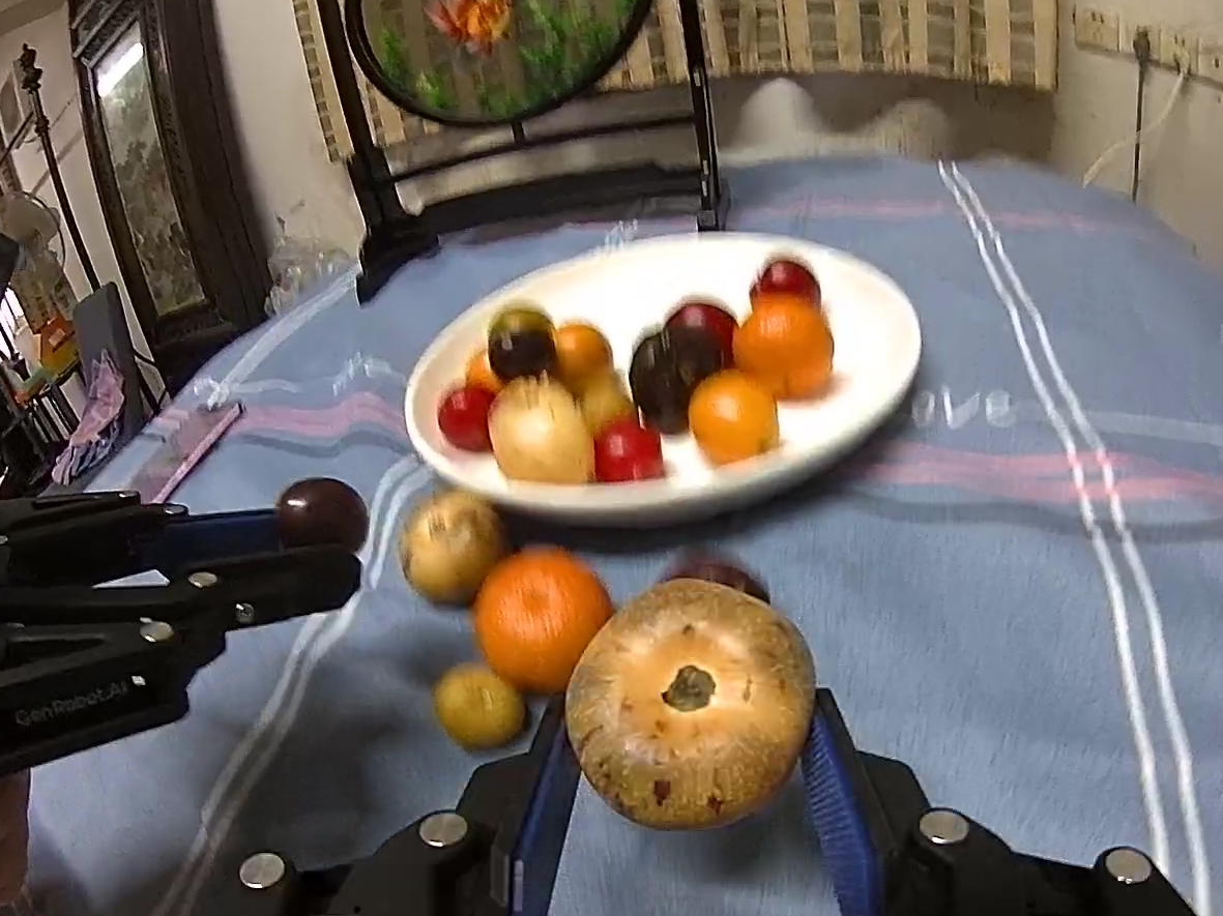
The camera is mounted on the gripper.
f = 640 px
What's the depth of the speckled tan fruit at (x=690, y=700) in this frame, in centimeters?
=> Around 10.3cm.
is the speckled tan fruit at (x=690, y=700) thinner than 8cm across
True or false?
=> True.
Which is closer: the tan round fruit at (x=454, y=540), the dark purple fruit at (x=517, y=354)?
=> the tan round fruit
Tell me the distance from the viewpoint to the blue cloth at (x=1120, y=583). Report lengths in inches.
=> Approximately 7.4in.
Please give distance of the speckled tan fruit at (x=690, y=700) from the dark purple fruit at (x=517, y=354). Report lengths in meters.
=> Around 0.213m.
